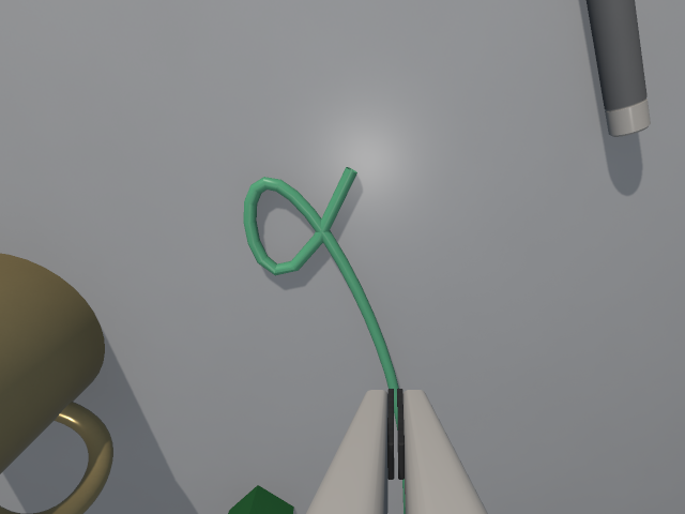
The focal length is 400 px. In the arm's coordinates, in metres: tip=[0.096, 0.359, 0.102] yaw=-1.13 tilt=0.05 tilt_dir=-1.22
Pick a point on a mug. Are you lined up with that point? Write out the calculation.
Mug: pixel (11, 376)
Going straight down, the gripper lands at: (384, 270)
Gap right in the image: about -0.146 m
Gap up in the image: about -0.019 m
Image right, in the arm's axes = (cos(yaw), sin(yaw)) = (cos(-1.13), sin(-1.13)) = (0.427, -0.904)
Image up, in the arm's axes = (-sin(yaw), cos(yaw)) = (0.904, 0.427)
Move = gap right * image right + gap up * image up = -0.146 * (0.427, -0.904) + (-0.019) * (0.904, 0.427) = (-0.080, 0.124) m
Goal = tip + move = (0.096, 0.359) + (-0.080, 0.124) = (0.016, 0.483) m
Distance to move = sqrt((-0.080)^2 + 0.124^2) = 0.148 m
Lined up (within 0.02 m)? 0.148 >= 0.02, so no
